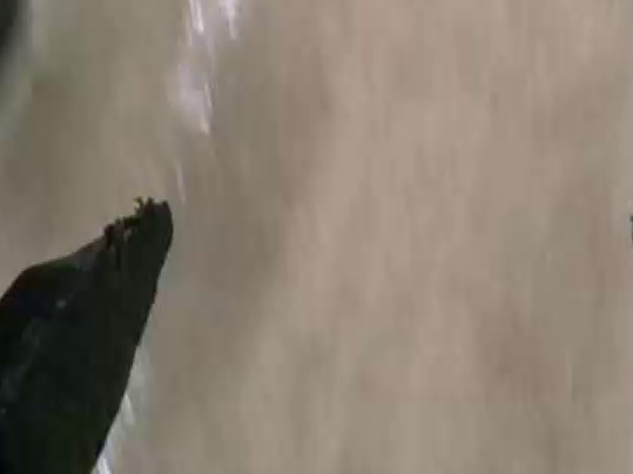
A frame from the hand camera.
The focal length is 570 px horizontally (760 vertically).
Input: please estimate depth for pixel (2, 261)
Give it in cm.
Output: about 38.6 cm
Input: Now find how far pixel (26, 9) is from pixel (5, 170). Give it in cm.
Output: about 9.5 cm
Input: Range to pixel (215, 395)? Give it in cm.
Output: about 34.8 cm
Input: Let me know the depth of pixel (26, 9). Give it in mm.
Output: about 430 mm
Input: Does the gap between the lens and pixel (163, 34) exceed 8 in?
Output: yes
